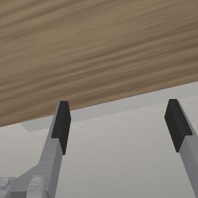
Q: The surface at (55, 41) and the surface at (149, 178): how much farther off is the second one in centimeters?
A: 184.0 centimetres
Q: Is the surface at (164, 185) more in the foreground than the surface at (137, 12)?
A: no
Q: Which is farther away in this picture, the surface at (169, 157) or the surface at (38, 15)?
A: the surface at (169, 157)
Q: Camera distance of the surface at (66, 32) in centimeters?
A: 19.0 centimetres
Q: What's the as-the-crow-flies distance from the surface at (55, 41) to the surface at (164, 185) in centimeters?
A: 231.3 centimetres
